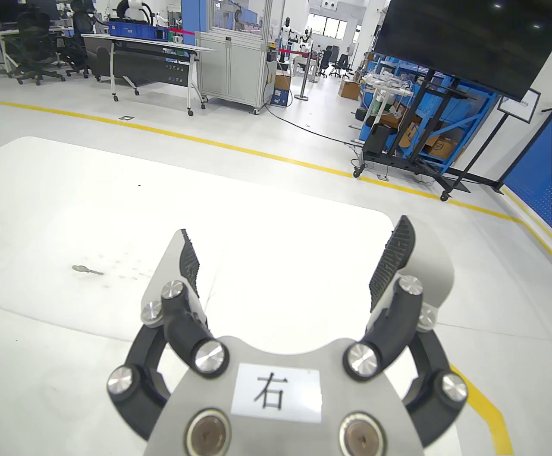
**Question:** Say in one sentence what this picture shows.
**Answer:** A two-fingered gripper is held open over a white surface in a bright workshop with equipment and furniture in the background.

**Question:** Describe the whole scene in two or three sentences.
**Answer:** The view looks past a grey and black gripper with two open fingers, over a mostly bare white surface with a small dark item on its left side. Beyond it is a pale floor with yellow lines. Desks, office chairs, a tall cabinet, blue shelving and cardboard boxes fill the background.

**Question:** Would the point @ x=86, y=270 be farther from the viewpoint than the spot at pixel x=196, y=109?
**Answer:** No

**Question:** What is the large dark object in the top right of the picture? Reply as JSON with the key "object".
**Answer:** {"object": "large flat screen on a wheeled stand"}

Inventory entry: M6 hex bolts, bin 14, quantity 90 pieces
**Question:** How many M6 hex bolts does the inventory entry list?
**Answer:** The entry lists 90 pieces.

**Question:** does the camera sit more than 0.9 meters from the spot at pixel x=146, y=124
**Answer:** Yes

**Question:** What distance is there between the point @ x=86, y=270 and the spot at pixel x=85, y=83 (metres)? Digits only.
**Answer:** 4.49

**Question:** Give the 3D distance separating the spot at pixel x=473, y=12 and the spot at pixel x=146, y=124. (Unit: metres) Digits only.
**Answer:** 3.10

